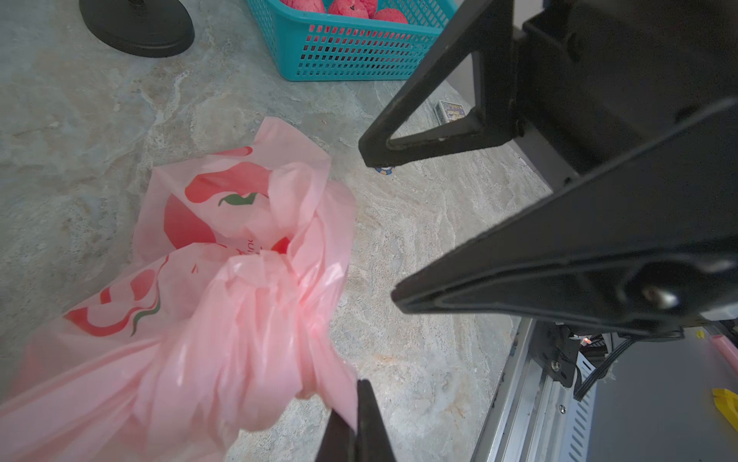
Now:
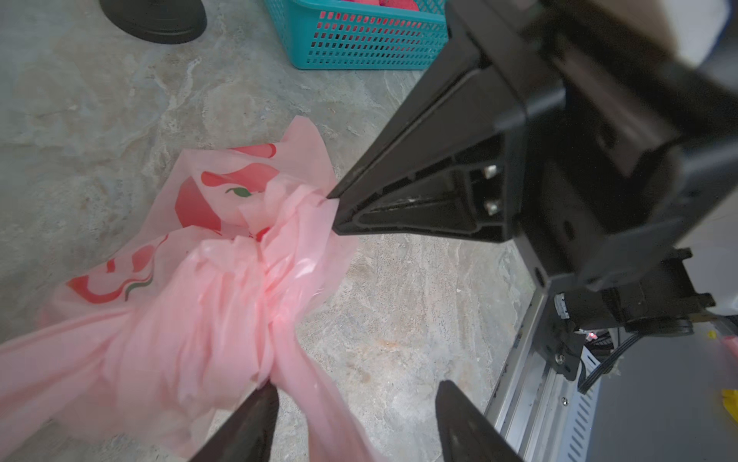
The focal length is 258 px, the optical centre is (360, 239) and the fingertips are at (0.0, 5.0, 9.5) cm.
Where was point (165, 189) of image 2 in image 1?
[147, 207]
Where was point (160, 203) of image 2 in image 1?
[145, 222]
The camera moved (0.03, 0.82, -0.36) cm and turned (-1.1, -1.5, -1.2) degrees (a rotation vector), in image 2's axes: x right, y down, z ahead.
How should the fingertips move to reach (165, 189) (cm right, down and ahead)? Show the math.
In image 1: (147, 207)
Lens distortion: small
Corrected for the turn = (147, 207) rotated by (1.1, 1.5, 1.2) degrees = (158, 198)
Disparity in y = 198 − 189 = 9 px, too small to triangulate
Estimated depth ≈ 24.4 cm
Right of the camera ≈ -18.4 cm
Down from the camera ≈ -4.5 cm
Offset = (right, down, depth) − fingertips = (-18.4, -4.5, 24.4) − (0.0, 5.0, 9.5) = (-18.4, -9.5, 14.9) cm
Is that point where the fingertips would close? no
